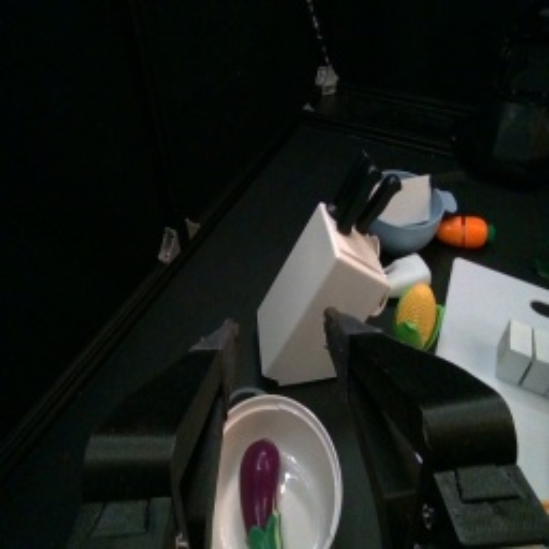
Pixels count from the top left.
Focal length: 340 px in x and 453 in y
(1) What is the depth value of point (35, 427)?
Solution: I'd say 35.2 cm.
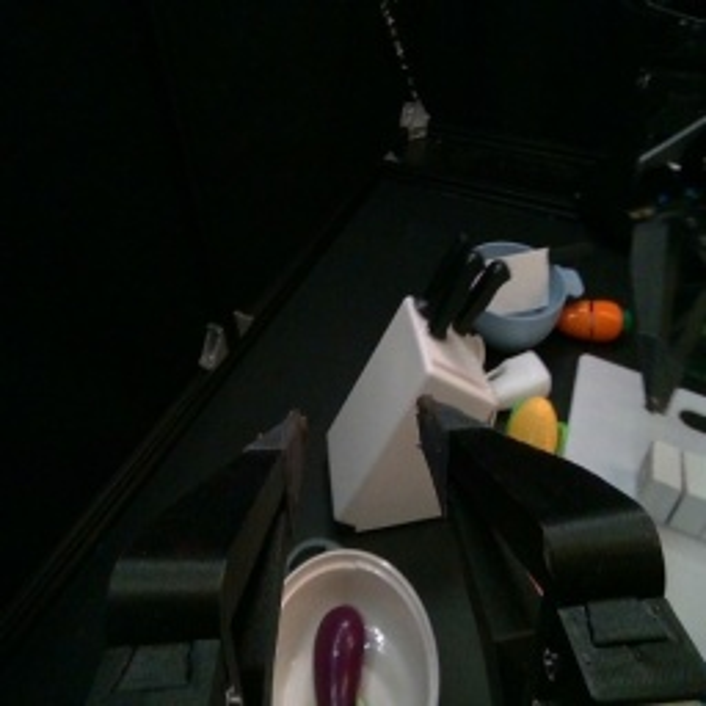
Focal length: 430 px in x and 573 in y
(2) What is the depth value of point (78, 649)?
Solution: I'd say 33.3 cm.
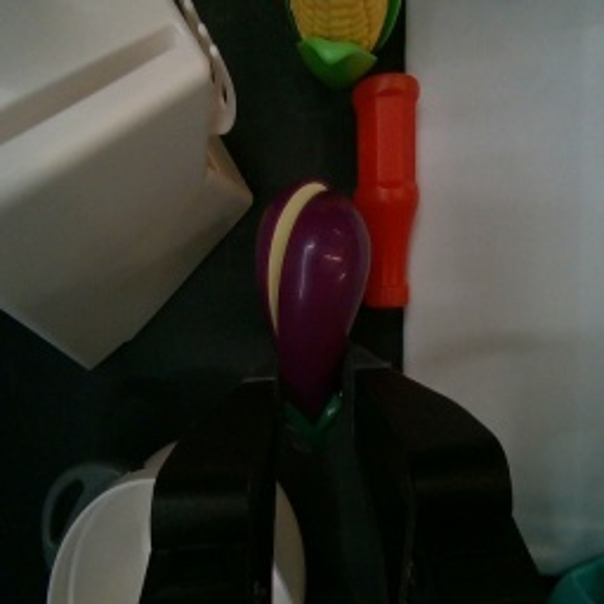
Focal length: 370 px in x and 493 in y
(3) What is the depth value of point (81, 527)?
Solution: I'd say 17.0 cm.
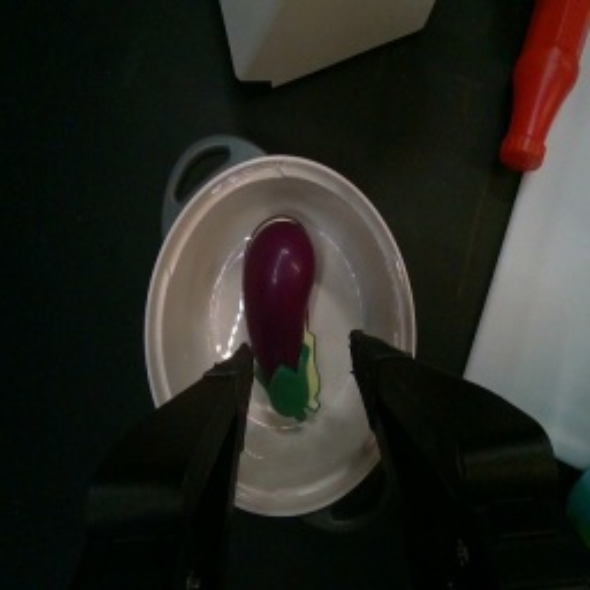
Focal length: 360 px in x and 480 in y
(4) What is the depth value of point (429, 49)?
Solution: I'd say 20.7 cm.
